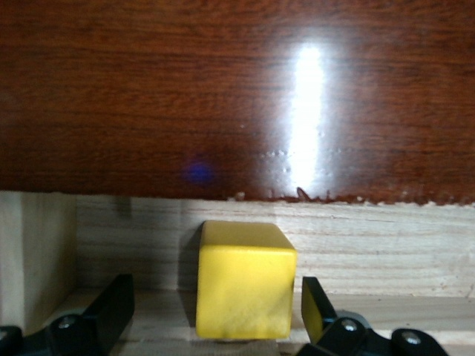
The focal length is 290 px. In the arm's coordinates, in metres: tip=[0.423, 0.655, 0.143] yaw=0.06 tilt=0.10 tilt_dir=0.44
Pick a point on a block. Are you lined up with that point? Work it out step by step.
Block: at (248, 259)
Where the gripper would land: (220, 283)
Offset right in the image ≈ 0.013 m
Offset up in the image ≈ 0.022 m
Image right, in the arm's axes = (cos(yaw), sin(yaw)) = (cos(0.06), sin(0.06)) = (0.998, 0.060)
Image up, in the arm's axes = (-sin(yaw), cos(yaw)) = (-0.060, 0.998)
Move = offset right * image right + offset up * image up = 0.013 * (0.998, 0.060) + 0.022 * (-0.060, 0.998) = (0.012, 0.023) m
New position = tip + move = (0.423, 0.655) + (0.012, 0.023) = (0.435, 0.678) m
Distance to move = sqrt(0.012^2 + 0.023^2) = 0.026 m
Lined up (within 0.02 m)? 0.026 >= 0.02, so no
